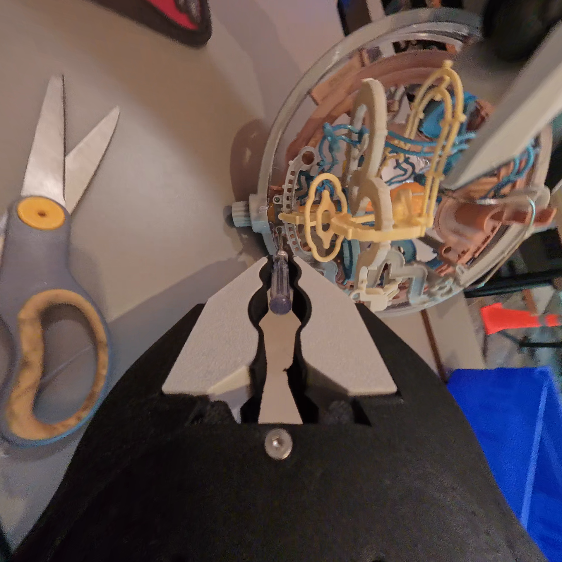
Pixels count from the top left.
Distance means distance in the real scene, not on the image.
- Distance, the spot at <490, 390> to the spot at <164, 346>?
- approximately 0.392 m
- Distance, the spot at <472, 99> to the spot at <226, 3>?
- approximately 0.262 m
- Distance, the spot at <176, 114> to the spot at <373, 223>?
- approximately 0.177 m
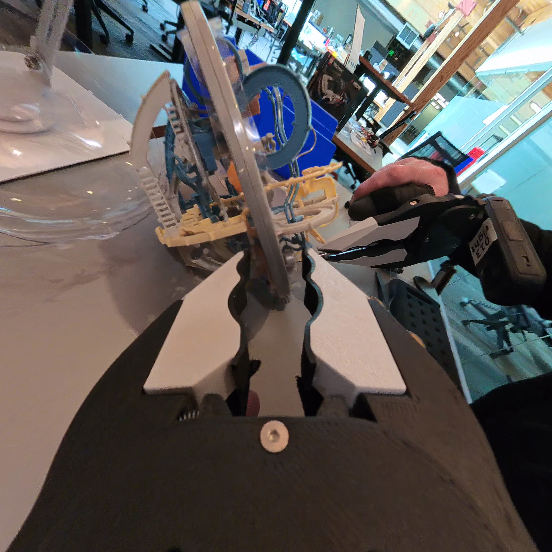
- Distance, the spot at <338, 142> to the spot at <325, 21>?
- approximately 5.360 m
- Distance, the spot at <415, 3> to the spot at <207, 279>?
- approximately 7.647 m
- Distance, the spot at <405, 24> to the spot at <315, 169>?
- approximately 7.334 m
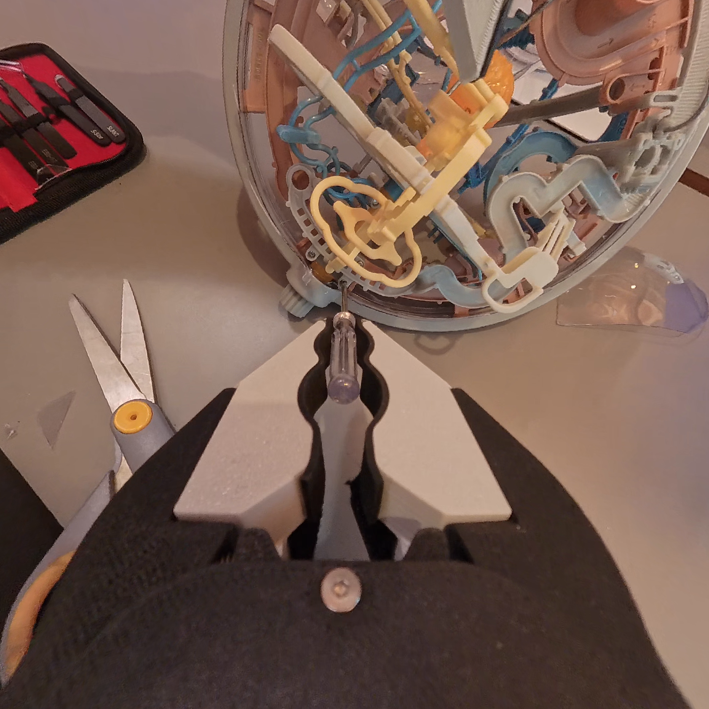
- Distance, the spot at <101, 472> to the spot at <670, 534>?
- approximately 0.292 m
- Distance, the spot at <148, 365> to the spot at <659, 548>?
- approximately 0.283 m
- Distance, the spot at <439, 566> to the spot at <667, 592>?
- approximately 0.196 m
